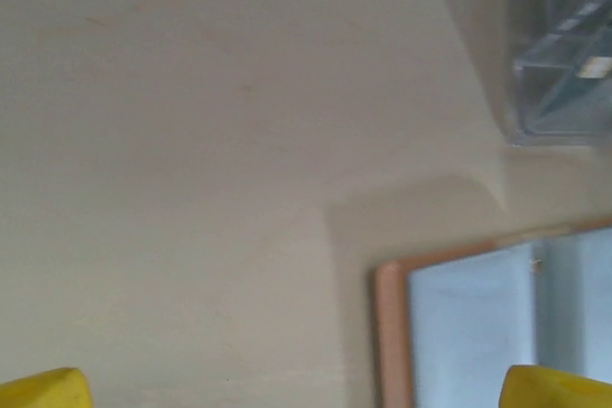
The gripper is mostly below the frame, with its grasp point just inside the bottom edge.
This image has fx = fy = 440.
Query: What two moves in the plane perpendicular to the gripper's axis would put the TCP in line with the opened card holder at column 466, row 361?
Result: right 72 millimeters, then down 57 millimeters
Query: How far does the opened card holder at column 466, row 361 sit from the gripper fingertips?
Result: ~116 millimeters
